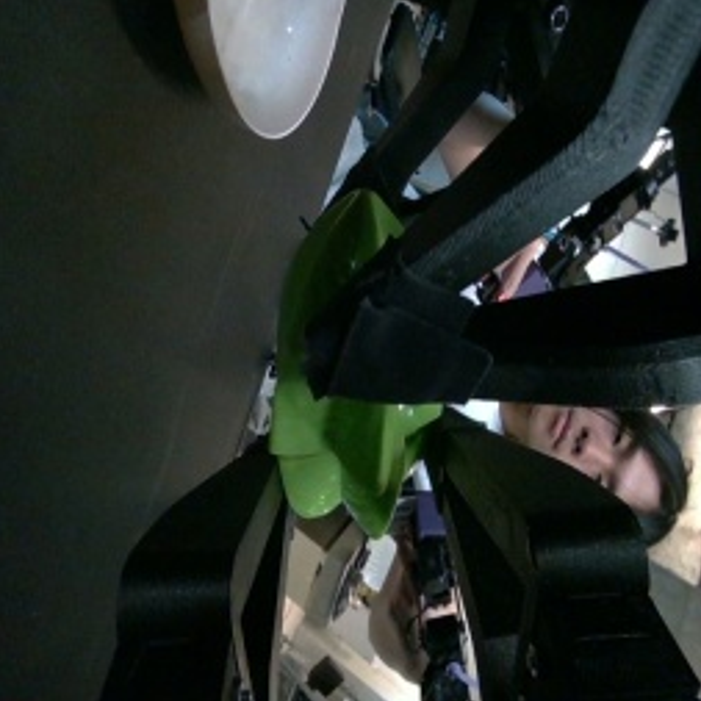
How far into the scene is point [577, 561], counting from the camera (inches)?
2.8 in
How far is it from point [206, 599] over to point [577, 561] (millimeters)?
61 mm
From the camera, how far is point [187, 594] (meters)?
0.070 m
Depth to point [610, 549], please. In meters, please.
0.071 m
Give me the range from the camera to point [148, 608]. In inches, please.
2.7 in
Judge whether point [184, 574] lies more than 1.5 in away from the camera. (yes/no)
yes
